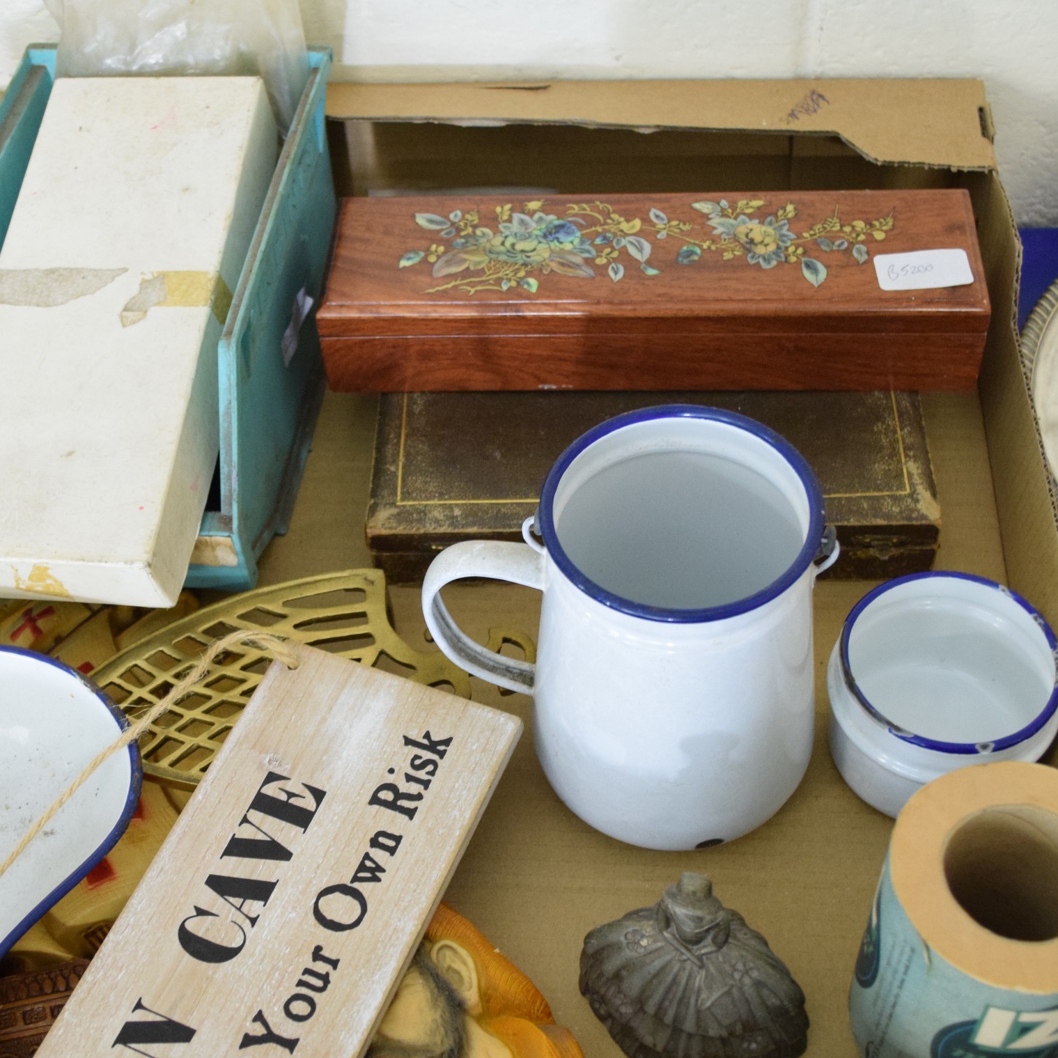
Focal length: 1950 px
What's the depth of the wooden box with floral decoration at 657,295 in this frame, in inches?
around 32.6 inches
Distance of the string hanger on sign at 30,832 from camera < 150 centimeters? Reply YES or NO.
YES
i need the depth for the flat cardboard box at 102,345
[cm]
around 81.2 centimeters
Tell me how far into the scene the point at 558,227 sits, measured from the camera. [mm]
around 867 millimeters
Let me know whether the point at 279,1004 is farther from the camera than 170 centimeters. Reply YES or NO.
NO
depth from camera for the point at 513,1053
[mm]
around 713 millimeters
